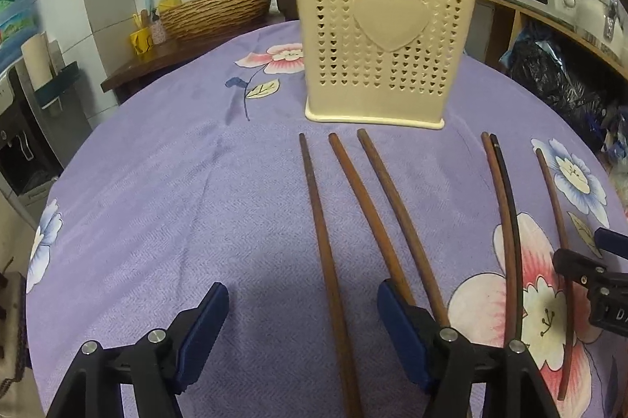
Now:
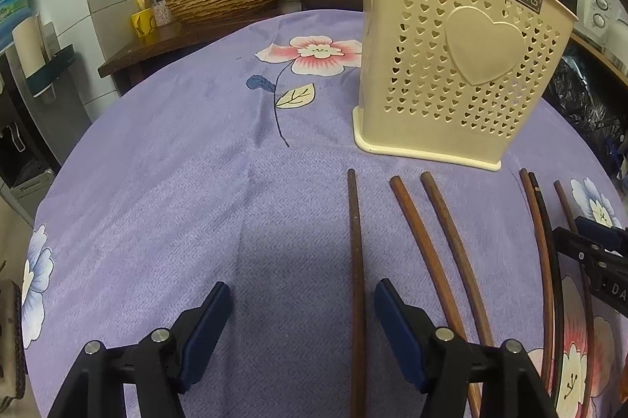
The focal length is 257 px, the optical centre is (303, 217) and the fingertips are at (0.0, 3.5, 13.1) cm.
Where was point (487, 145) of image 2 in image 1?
[422, 105]
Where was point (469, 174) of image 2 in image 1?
[410, 132]
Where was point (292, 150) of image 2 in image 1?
[252, 124]
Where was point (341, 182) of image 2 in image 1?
[288, 142]
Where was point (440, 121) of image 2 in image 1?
[371, 88]
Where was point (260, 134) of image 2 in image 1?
[230, 116]
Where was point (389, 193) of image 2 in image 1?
[328, 146]
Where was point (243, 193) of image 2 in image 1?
[212, 154]
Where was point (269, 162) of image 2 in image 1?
[233, 133]
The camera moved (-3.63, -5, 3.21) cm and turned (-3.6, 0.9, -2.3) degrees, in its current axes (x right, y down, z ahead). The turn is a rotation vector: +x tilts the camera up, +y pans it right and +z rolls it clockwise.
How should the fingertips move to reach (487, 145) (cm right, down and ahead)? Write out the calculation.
In image 1: (422, 105)
Lens distortion: too large to triangulate
Depth ~ 15.4 cm
Right of the camera ~ 14.1 cm
Down from the camera ~ -5.5 cm
From the fingertips = (right, down, depth) - fingertips = (14.1, -5.5, 15.4) - (0.0, 3.5, 13.1) = (14.1, -9.0, 2.3) cm
Between the fingers? no
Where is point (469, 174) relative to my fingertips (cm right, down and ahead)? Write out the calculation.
In image 1: (410, 132)
Lens distortion: too large to triangulate
Depth ~ 16.6 cm
Right of the camera ~ 12.8 cm
Down from the camera ~ -3.3 cm
From the fingertips = (right, down, depth) - fingertips = (12.8, -3.3, 16.6) - (0.0, 3.5, 13.1) = (12.8, -6.8, 3.5) cm
Between the fingers? no
